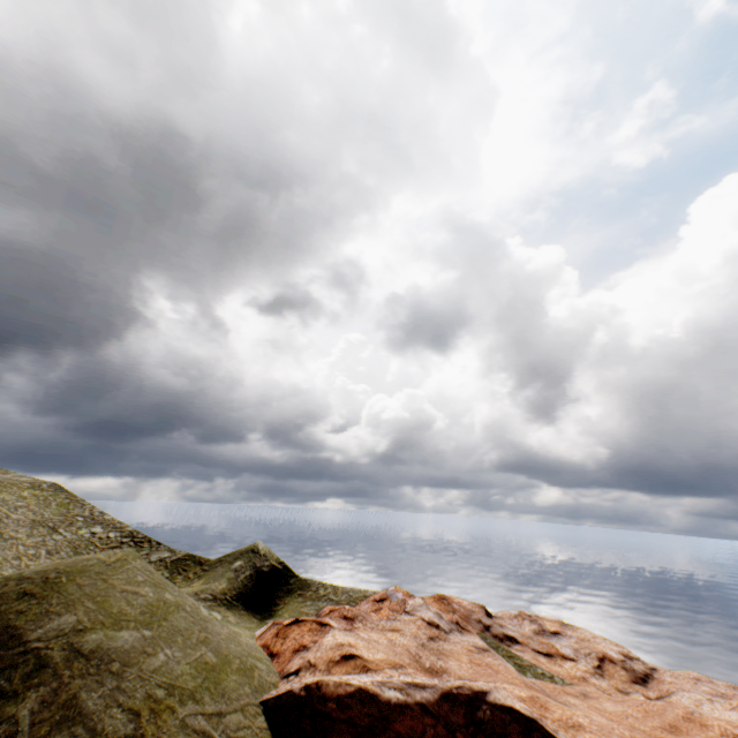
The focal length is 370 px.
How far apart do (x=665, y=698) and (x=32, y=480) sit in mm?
69539

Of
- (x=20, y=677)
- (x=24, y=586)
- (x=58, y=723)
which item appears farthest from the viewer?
(x=24, y=586)

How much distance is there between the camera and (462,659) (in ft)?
75.0

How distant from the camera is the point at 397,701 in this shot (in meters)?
15.4

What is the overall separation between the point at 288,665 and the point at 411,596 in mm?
12960

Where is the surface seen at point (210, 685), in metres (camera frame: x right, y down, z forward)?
(-6.20, 12.38, 14.44)

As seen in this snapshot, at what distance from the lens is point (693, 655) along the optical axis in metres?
64.7

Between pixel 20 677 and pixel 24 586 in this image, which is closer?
pixel 20 677

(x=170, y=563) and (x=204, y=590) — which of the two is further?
(x=170, y=563)

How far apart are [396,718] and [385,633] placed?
26.1 feet

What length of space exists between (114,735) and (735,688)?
169 ft

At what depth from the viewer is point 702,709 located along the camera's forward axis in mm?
27719

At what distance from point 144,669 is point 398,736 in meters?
10.1

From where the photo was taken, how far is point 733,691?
33.7 meters

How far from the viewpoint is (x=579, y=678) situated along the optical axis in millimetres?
28859

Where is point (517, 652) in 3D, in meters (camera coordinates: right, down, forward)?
(12.08, 23.08, 30.08)

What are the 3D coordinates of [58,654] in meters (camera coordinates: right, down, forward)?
(-10.43, 9.58, 12.38)

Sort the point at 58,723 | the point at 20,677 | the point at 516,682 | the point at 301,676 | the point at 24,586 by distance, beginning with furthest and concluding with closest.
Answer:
the point at 516,682 > the point at 301,676 > the point at 24,586 > the point at 20,677 > the point at 58,723

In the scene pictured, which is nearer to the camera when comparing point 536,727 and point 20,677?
point 20,677

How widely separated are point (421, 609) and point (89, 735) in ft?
68.5

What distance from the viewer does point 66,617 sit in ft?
44.9

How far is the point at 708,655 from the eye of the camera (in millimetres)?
65062

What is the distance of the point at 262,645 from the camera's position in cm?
2080
